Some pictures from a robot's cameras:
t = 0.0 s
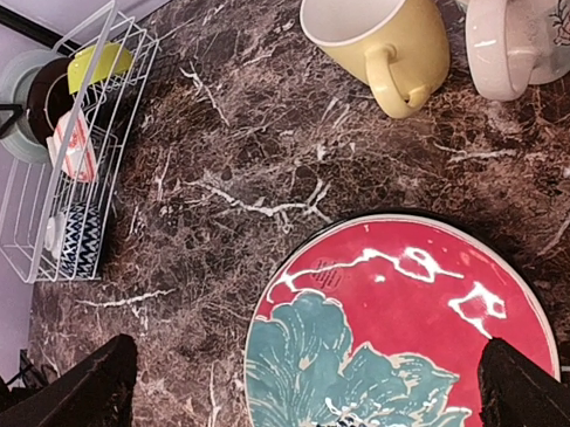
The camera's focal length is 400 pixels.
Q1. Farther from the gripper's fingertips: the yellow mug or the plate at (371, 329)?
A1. the yellow mug

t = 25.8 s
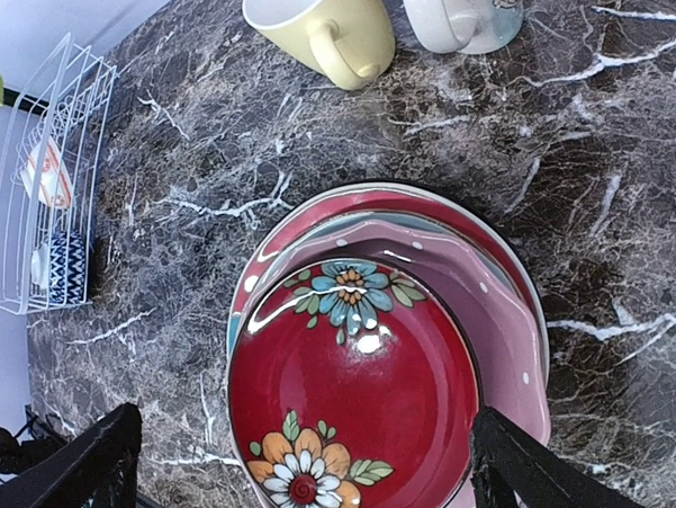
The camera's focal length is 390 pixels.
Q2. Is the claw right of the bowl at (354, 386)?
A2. no

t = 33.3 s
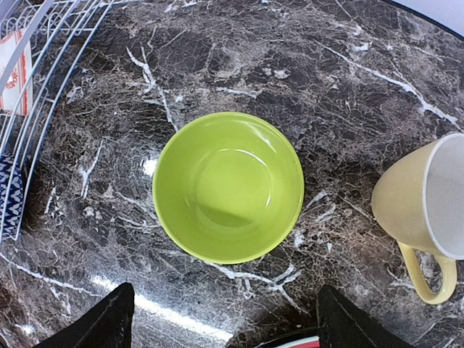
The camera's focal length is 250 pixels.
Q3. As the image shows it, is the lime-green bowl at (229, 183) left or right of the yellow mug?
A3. left

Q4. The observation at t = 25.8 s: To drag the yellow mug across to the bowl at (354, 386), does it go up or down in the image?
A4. down

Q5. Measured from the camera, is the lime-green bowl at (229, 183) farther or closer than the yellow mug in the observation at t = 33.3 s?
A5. farther

